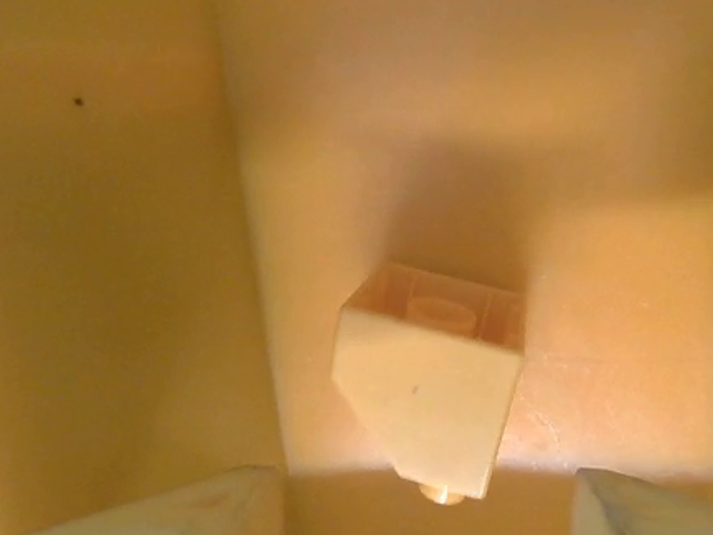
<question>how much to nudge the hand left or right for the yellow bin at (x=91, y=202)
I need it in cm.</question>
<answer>5.1 cm to the left</answer>
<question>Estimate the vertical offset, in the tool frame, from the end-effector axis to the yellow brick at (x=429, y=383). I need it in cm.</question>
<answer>0.7 cm up</answer>
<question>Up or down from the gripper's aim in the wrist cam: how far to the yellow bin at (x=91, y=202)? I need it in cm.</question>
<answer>3.7 cm up</answer>
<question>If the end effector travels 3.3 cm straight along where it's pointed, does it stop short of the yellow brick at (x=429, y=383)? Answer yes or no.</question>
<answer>no</answer>
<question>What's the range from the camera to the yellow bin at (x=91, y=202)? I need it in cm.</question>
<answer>9.7 cm</answer>
